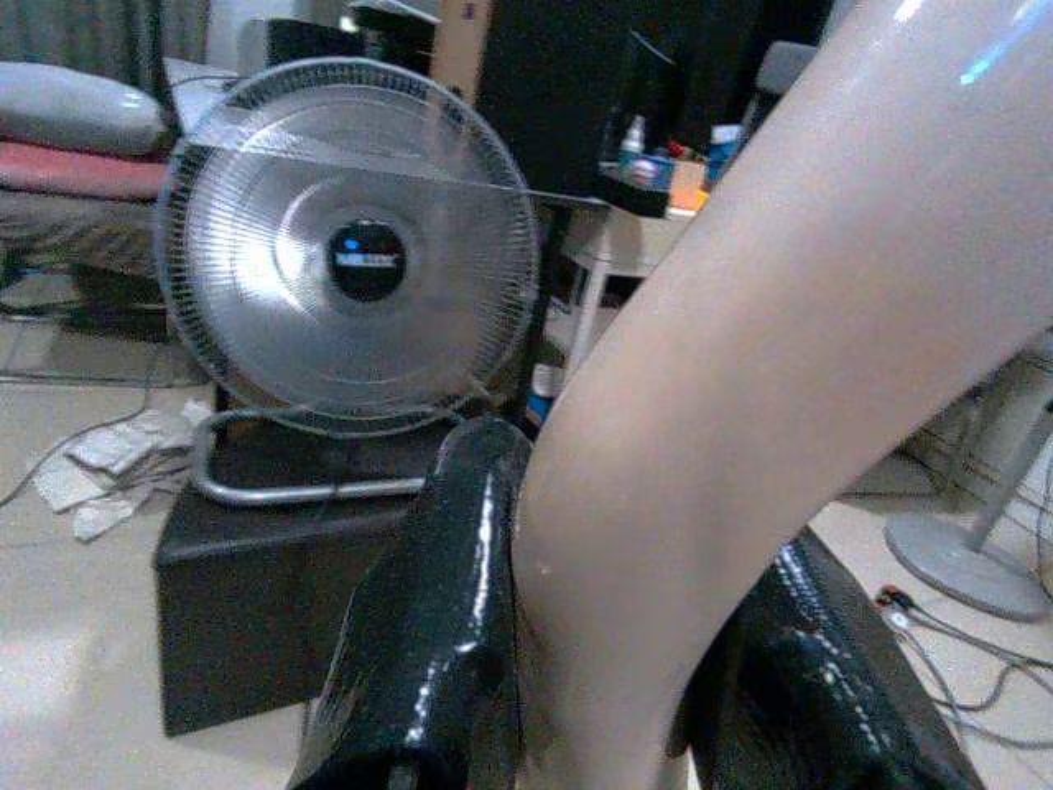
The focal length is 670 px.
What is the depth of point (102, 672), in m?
0.907
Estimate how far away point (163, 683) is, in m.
0.813
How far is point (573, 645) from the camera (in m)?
0.061
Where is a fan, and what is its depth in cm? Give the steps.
Pixel: (346, 239)
Endpoints: (314, 60), (380, 436)
Size in the image = sqrt((380 - 314)^2 + (436 - 60)^2) = 382 px
Real size: about 45.8 cm
Distance = focal length * real size / size in the image = 670 * 45.8 / 382 = 80.3 cm
